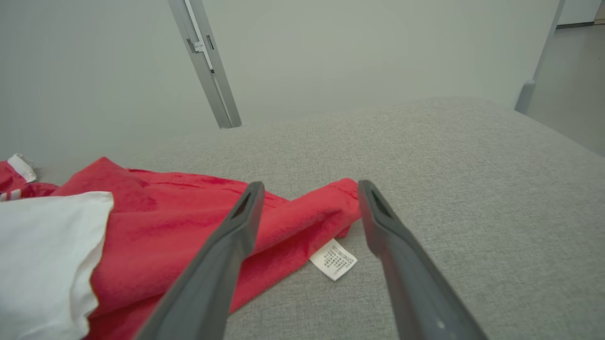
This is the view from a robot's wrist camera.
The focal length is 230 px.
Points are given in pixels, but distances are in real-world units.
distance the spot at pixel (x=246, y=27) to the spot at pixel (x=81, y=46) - 17.5 inches
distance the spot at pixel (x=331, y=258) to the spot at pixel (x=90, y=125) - 35.4 inches
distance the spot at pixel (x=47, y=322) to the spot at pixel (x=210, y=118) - 26.7 inches
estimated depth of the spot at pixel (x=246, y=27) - 23.3 inches
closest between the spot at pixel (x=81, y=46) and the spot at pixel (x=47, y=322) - the spot at pixel (x=47, y=322)
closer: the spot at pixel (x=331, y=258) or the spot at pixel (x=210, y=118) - the spot at pixel (x=331, y=258)
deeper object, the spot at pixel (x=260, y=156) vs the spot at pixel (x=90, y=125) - the spot at pixel (x=90, y=125)
